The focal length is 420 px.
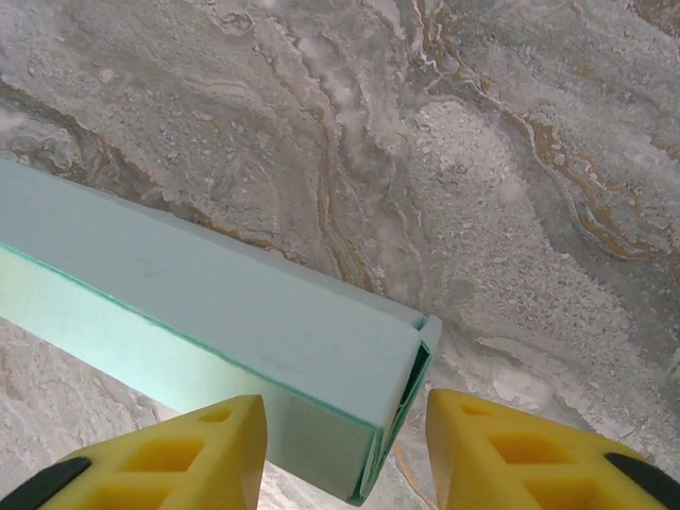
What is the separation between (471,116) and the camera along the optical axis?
0.217 metres

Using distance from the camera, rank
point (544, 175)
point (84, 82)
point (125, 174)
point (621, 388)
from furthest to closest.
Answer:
1. point (84, 82)
2. point (125, 174)
3. point (544, 175)
4. point (621, 388)

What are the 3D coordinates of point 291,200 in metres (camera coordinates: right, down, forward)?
(-0.027, -0.030, 0.226)

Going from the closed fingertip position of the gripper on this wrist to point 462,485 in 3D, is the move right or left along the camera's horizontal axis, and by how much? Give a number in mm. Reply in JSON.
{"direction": "right", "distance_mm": 19}

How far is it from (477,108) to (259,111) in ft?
0.401

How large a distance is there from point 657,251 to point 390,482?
0.160 metres

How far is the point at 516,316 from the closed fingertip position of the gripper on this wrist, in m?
0.127

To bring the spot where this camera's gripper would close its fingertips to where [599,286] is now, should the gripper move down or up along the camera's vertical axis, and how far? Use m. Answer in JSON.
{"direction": "up", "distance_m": 0.021}

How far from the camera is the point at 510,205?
0.203m

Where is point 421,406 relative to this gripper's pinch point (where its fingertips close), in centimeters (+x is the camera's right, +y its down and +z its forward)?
(3.6, 3.5, 9.8)

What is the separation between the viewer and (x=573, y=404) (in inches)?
7.07

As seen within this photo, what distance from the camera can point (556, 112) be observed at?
0.208m

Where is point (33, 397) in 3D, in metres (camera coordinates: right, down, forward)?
(-0.174, 0.080, 0.232)

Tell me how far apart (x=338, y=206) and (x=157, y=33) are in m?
0.177

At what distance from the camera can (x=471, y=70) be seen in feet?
0.728

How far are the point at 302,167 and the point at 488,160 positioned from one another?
0.098 m

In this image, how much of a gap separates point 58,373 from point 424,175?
23.0 centimetres

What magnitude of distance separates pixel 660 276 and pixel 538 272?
0.168ft

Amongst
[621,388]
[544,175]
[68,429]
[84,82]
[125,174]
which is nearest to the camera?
[621,388]

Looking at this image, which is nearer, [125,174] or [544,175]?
[544,175]

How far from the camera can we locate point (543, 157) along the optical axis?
0.205m

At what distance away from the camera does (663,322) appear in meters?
0.179

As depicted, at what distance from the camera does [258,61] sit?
0.820 ft

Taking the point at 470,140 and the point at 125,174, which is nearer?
the point at 470,140

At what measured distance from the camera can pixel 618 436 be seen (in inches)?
6.85

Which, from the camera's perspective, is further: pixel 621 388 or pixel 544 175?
pixel 544 175

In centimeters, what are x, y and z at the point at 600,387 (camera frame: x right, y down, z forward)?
(11.3, 5.7, 17.9)
